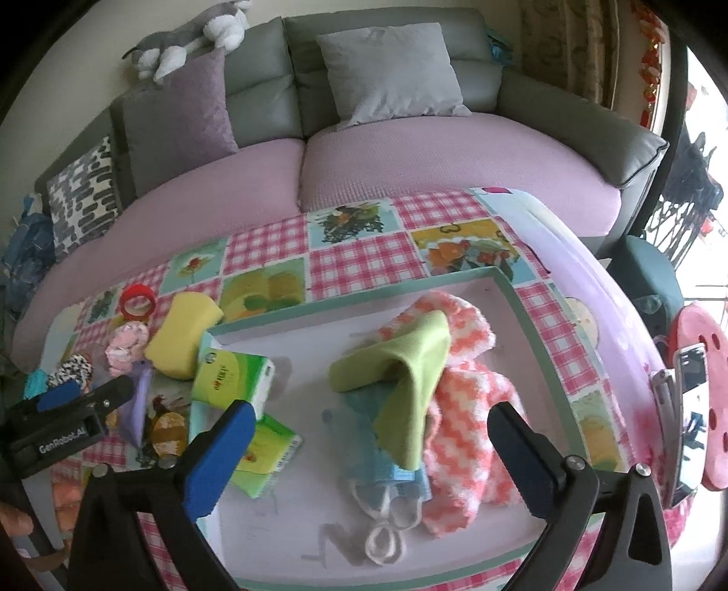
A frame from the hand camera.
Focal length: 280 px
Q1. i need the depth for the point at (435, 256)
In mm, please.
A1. 302 mm.

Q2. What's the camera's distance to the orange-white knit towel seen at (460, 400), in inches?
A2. 6.9 in.

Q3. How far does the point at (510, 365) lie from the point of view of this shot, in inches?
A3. 8.3 in.

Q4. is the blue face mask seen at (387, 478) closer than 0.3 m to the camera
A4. Yes.

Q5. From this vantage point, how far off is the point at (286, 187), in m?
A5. 0.512 m.

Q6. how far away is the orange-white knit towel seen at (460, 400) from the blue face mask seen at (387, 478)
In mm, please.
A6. 69 mm.

